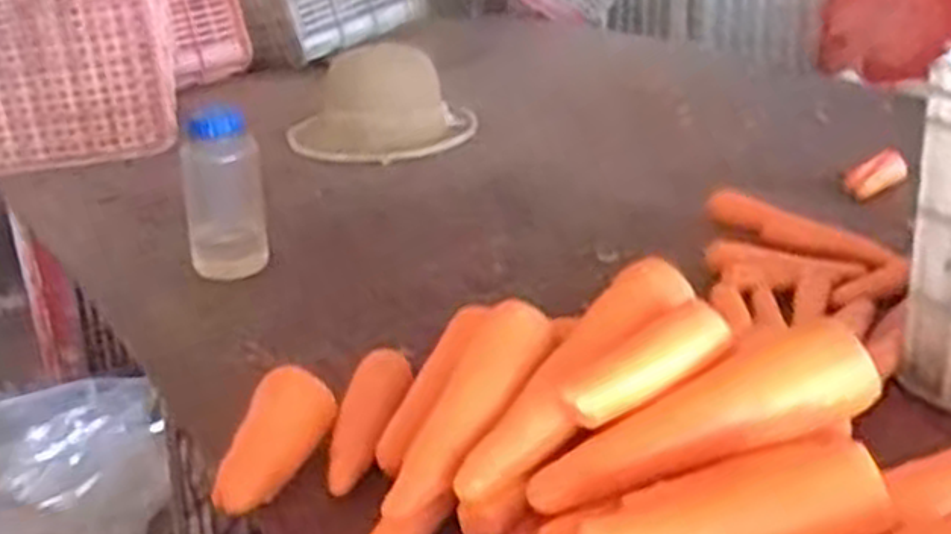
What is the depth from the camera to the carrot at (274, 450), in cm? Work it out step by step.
Edge pixels: (308, 370), (234, 517)
True span across the view: about 11.8 cm
Apparent span = sqrt((308 - 234)^2 + (517 - 370)^2) = 165 px
Focal length: about 1070 px
Distance = focal length * true span / apparent span = 1070 * 11.8 / 165 = 76.5 cm
